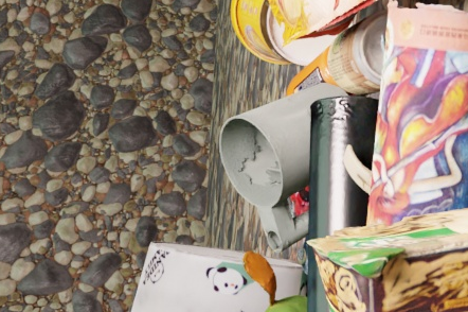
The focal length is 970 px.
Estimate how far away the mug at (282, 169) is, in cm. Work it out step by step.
Edge pixels: (321, 83), (273, 251)
True size ≈ 15.4 cm
Size in the image = √((321 - 273)² + (251 - 83)²) = 175 px
Depth = focal length × true size / size in the image = 970 × 15.4 / 175 = 85.4 cm
